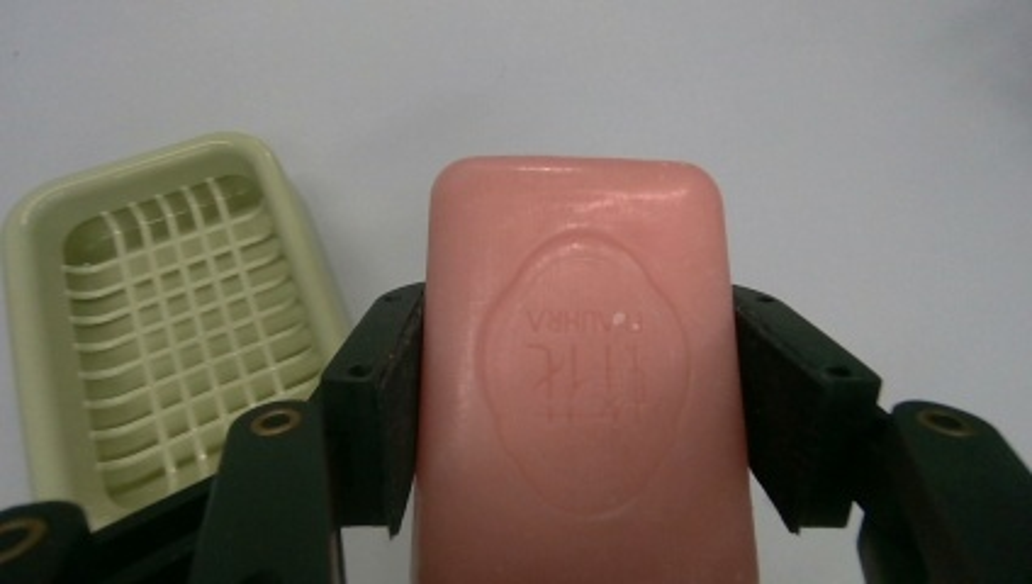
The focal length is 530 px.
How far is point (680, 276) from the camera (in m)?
0.083
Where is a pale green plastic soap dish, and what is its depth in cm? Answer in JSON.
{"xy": [176, 315], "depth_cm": 17.1}
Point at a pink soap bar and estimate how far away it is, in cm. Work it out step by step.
Pixel: (582, 468)
Edge pixels: (424, 371), (736, 371)
Apparent size = 736 - 424 = 312 px
Actual size: about 4.8 cm
Distance from the camera = focal length * actual size / apparent size = 530 * 4.8 / 312 = 8.2 cm
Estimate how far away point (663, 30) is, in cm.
26.3
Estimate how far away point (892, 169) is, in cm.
23.7
